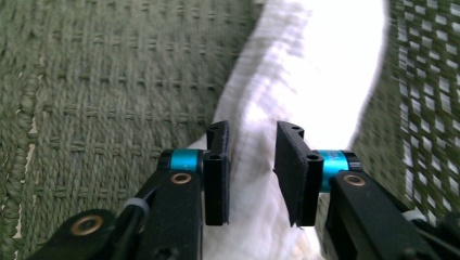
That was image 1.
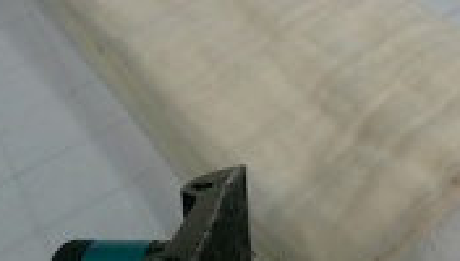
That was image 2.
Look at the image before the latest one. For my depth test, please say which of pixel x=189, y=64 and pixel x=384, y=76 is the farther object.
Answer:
Pixel x=384, y=76.
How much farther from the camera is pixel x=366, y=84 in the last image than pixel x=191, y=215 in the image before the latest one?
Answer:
0.080 meters.
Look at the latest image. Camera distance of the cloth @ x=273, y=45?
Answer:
0.151 meters.
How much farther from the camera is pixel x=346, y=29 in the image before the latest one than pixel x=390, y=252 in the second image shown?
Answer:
0.046 meters.
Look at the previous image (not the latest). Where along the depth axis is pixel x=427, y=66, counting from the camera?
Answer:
0.166 meters.
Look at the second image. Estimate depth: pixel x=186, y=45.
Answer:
0.159 meters.
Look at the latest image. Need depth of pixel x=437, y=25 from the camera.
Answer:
0.144 meters.
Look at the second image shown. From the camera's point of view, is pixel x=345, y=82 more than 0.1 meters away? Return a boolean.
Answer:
True
